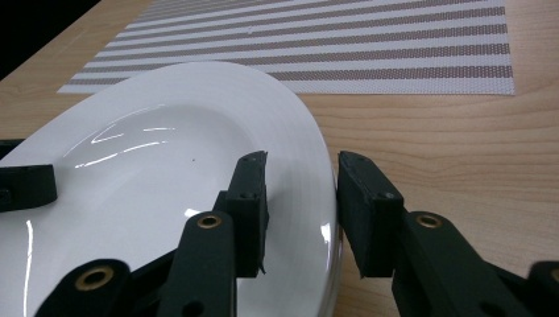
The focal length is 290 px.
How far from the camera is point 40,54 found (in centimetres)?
46.6

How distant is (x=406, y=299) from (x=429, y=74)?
0.546ft

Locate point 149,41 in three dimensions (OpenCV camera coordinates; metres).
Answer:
(-0.166, -0.149, 0.365)

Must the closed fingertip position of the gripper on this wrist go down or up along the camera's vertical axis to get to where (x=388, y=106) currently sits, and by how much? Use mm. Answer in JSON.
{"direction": "up", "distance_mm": 40}

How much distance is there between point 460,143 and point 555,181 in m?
0.041

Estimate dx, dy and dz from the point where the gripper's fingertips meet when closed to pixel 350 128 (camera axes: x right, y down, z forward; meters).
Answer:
(0.036, -0.025, 0.070)

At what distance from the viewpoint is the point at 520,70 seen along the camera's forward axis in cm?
17.0

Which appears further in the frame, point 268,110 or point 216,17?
point 216,17

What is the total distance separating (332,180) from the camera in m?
0.091

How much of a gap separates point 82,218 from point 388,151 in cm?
18.2

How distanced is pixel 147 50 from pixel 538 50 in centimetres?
37.2

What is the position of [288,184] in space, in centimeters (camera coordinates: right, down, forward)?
(0.3, 0.9, 9.5)

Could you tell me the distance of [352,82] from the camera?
20.7 cm

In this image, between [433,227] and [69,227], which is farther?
[69,227]

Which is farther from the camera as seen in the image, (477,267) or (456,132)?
(456,132)

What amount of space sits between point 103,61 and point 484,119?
0.419m

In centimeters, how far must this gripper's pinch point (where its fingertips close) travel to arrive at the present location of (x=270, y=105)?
3.6

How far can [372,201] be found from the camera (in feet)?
0.228

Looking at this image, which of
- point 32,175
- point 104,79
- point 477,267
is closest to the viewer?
point 477,267

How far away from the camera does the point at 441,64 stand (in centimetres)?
19.2

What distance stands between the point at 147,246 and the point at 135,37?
13.71 inches

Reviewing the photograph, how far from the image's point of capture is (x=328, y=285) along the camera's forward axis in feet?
0.248

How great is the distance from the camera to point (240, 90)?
0.491ft

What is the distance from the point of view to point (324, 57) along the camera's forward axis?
23.4cm

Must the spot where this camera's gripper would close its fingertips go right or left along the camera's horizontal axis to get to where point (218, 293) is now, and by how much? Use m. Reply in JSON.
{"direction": "left", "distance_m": 0.019}

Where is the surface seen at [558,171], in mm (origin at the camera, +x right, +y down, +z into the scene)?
(128, 6, 131)

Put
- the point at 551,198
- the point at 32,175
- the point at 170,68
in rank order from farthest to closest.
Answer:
the point at 170,68, the point at 32,175, the point at 551,198
